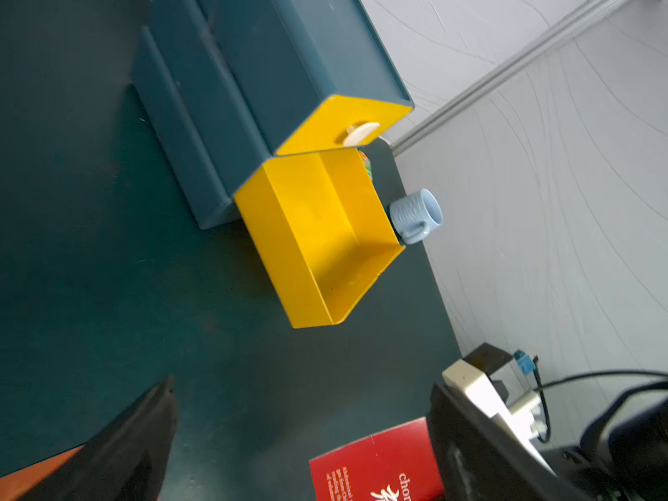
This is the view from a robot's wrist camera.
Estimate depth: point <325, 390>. 14.8 inches
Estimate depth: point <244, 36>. 8.1 inches
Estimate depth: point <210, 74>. 9.1 inches
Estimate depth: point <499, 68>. 28.6 inches
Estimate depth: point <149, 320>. 9.8 inches
